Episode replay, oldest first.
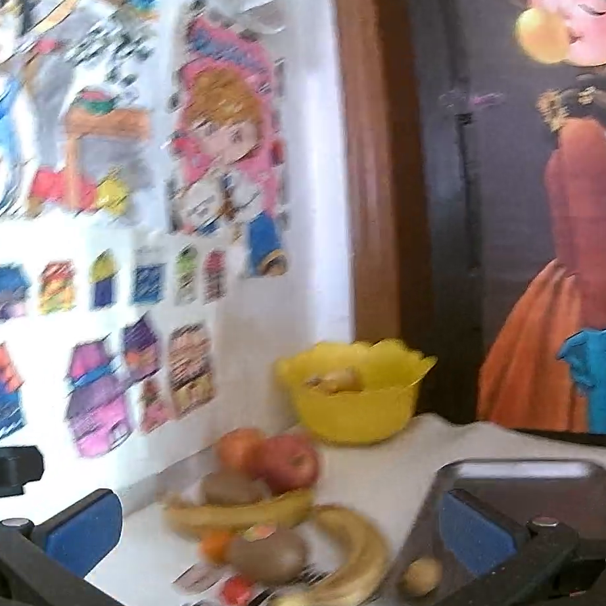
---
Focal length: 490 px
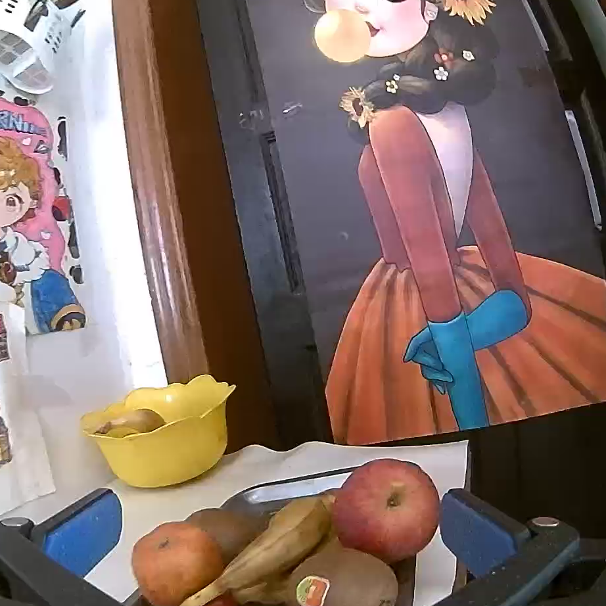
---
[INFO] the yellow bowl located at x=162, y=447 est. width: 6.7 in.
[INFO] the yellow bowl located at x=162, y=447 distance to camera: 23.3 in.
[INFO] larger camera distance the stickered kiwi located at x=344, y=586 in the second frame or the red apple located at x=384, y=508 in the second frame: The red apple.
